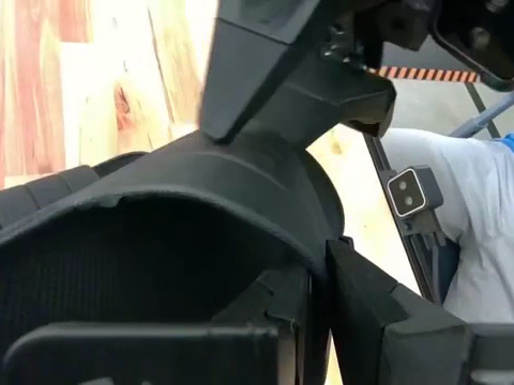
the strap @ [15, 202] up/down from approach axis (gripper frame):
1.0 in down
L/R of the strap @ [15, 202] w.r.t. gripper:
Left
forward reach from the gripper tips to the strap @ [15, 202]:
4.5 in
